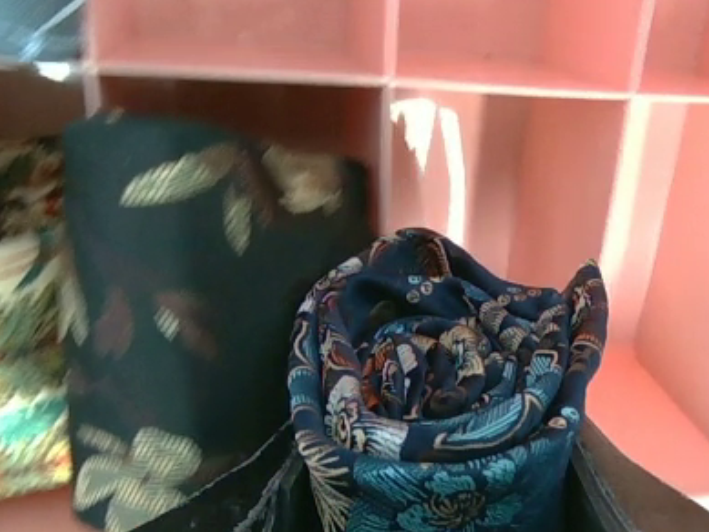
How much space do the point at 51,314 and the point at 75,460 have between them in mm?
28

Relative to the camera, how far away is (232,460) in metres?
0.133

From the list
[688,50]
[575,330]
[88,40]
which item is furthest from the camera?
[688,50]

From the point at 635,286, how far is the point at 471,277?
0.158 meters

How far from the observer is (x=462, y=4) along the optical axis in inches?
8.49

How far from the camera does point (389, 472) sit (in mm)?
90

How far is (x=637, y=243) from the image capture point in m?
0.258

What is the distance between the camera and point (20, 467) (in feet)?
0.535

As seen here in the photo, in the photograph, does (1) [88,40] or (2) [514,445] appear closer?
(2) [514,445]

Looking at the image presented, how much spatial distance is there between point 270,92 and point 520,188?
3.43 inches

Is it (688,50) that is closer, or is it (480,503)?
(480,503)

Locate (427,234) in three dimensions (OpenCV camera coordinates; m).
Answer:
(0.014, -0.006, 0.138)

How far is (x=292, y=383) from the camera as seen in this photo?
112 mm

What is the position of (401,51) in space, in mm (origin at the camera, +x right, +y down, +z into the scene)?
(14, -62, 215)

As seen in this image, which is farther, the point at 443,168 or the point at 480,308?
the point at 443,168

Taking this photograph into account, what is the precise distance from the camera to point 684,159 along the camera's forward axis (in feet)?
0.766

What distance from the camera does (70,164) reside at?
0.124 m

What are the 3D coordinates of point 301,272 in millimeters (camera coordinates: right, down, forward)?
(-10, 1, 139)

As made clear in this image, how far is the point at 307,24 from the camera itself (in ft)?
0.706

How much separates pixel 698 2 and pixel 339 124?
0.391ft

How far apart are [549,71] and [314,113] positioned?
0.225 feet

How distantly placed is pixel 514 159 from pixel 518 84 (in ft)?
0.259

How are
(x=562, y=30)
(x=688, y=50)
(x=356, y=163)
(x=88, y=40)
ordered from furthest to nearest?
1. (x=688, y=50)
2. (x=562, y=30)
3. (x=356, y=163)
4. (x=88, y=40)
